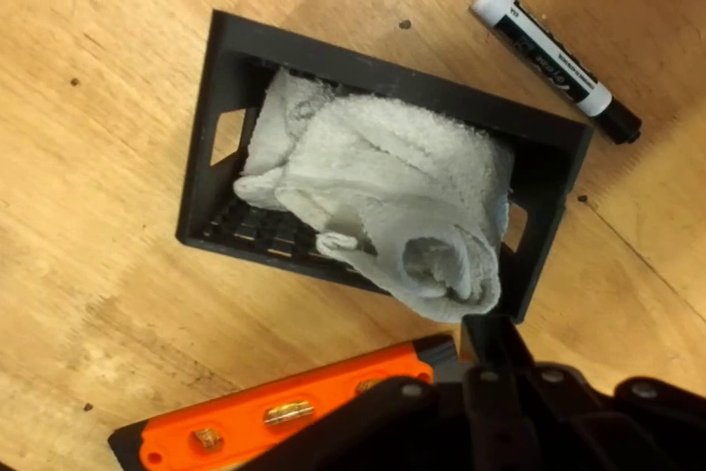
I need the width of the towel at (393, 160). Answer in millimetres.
approx. 61 millimetres
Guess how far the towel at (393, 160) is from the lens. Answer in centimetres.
approx. 19.6 centimetres
